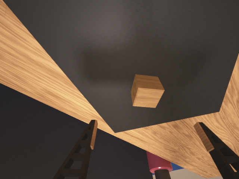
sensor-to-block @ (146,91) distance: 13 cm
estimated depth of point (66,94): 18 cm
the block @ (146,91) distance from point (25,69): 17 cm
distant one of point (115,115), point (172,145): Point (172,145)
